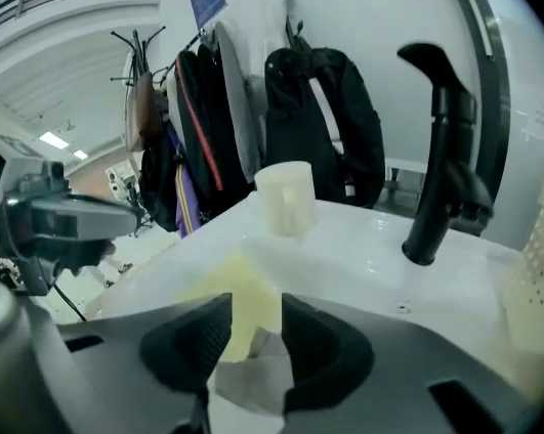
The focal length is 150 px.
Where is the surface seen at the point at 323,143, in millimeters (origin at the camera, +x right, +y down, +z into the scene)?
(118, -165, 327)

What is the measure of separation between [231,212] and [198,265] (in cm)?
14.5

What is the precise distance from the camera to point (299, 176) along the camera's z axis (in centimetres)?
19.0

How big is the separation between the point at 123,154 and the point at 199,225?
4388mm

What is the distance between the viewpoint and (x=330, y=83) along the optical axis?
32.3cm

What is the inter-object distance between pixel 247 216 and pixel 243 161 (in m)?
0.267

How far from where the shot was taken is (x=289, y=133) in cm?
33.2

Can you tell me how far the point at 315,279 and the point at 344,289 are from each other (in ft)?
0.138

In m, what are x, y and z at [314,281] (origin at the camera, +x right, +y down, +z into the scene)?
(0.060, 0.091, 0.207)

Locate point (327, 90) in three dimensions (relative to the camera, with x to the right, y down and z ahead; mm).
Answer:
(156, -341, 343)

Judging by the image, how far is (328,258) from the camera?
19.0 centimetres

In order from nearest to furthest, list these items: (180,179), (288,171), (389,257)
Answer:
(389,257)
(288,171)
(180,179)

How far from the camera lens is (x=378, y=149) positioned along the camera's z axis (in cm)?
31.0

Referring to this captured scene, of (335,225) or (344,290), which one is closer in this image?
(344,290)

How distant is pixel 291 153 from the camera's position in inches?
13.80

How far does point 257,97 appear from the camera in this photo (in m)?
0.453

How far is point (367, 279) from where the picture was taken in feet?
0.512

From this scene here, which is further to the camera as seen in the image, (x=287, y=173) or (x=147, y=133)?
(x=147, y=133)

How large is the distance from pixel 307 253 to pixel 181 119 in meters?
0.672

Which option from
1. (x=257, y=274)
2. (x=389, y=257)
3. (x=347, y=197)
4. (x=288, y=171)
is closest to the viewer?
(x=389, y=257)

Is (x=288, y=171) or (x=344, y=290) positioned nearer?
(x=344, y=290)

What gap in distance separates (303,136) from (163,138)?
1.874ft

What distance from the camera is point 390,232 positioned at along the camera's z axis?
0.189 metres
